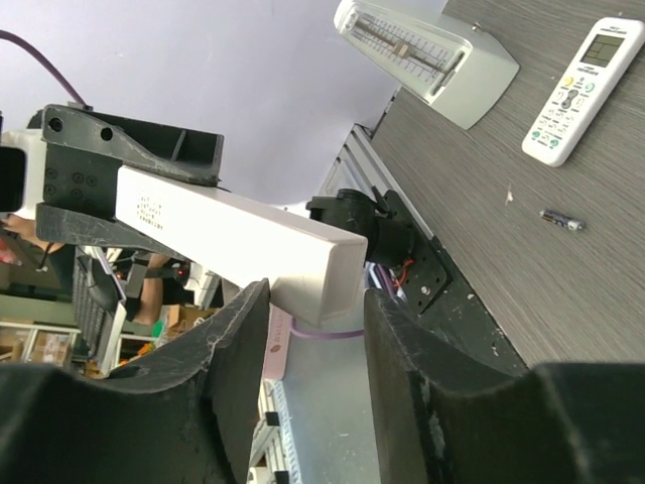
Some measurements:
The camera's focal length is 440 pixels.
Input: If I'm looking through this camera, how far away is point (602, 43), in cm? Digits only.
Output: 37.9
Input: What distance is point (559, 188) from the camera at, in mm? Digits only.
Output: 411
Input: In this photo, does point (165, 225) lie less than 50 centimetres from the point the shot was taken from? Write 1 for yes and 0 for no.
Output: 1
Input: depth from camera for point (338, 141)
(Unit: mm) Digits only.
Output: 834
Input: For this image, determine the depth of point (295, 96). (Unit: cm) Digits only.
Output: 75.4
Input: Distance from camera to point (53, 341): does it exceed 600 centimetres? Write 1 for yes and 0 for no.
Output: 0
